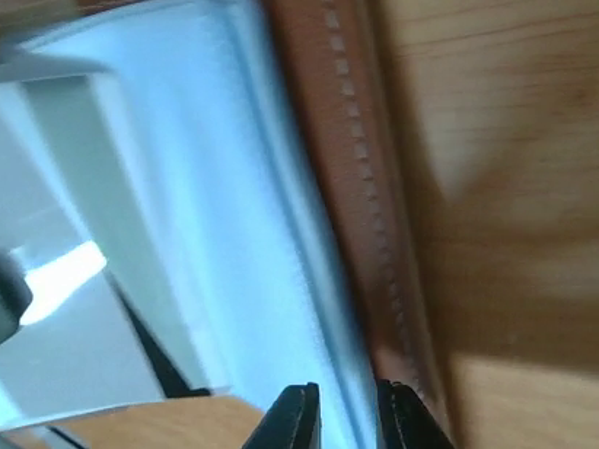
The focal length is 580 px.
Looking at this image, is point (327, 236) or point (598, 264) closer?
point (598, 264)

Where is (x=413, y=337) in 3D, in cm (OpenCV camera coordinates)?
(2.0, 2.0, 10.0)

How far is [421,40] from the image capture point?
6.9cm

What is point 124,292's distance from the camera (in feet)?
0.420

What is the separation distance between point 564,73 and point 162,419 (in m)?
0.193

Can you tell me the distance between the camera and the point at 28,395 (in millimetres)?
147

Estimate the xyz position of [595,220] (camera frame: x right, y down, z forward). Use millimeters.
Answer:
(37, 0, 69)

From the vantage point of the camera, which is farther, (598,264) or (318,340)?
(318,340)

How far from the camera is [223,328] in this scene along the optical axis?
0.123 m

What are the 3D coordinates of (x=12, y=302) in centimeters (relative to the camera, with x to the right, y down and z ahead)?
(-6.1, 1.7, 12.8)

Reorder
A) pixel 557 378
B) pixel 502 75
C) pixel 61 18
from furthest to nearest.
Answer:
pixel 61 18 > pixel 557 378 > pixel 502 75

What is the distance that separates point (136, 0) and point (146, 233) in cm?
4.4

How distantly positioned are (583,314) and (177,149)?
0.067 meters

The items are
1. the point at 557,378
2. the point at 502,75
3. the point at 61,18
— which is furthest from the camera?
the point at 61,18

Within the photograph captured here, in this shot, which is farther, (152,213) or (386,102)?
(152,213)

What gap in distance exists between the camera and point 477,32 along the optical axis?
6.5 centimetres

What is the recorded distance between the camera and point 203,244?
0.358 feet

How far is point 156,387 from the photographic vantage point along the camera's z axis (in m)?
0.144

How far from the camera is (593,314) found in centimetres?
7.7

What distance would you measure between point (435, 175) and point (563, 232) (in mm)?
19

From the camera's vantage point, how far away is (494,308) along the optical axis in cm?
8.7

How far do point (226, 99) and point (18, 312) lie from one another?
7.7 centimetres

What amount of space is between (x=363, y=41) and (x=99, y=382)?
0.360 feet
